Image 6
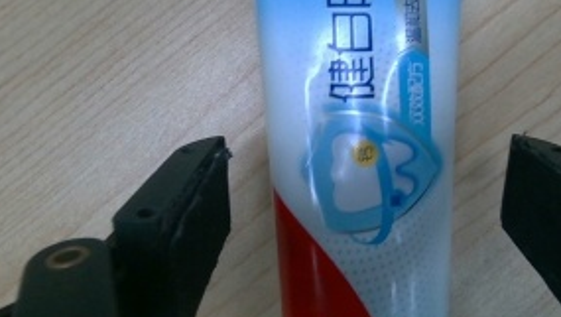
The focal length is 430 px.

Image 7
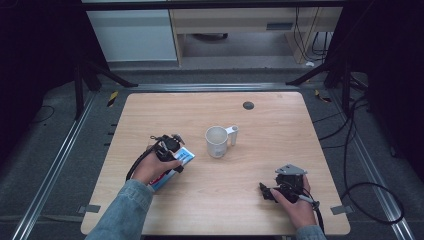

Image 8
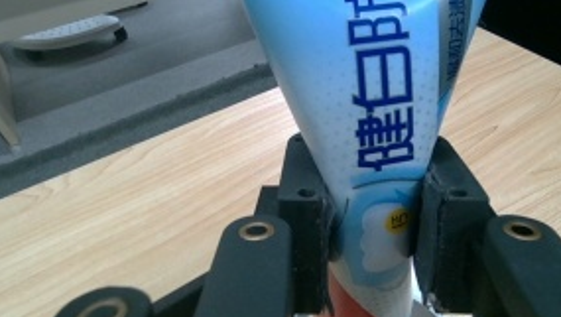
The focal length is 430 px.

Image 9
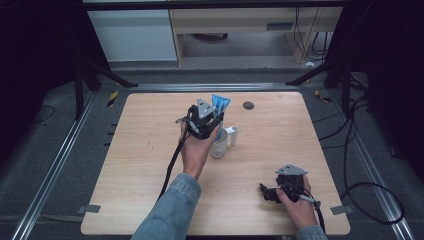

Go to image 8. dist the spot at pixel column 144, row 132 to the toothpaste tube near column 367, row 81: 145 cm
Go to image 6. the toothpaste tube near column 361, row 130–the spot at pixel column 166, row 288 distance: 5 cm
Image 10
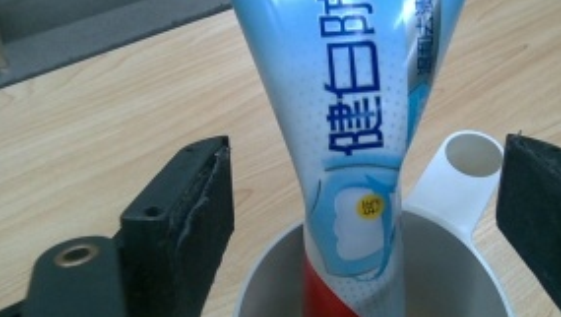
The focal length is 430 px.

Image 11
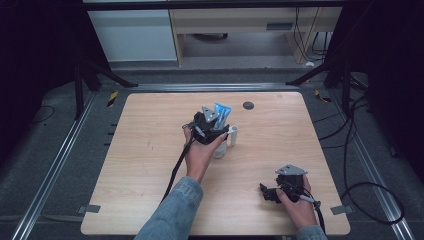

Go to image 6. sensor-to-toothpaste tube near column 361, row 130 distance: 9 cm
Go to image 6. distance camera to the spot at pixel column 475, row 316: 12 cm
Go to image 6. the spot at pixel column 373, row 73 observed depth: 9 cm
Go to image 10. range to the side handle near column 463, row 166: 15 cm
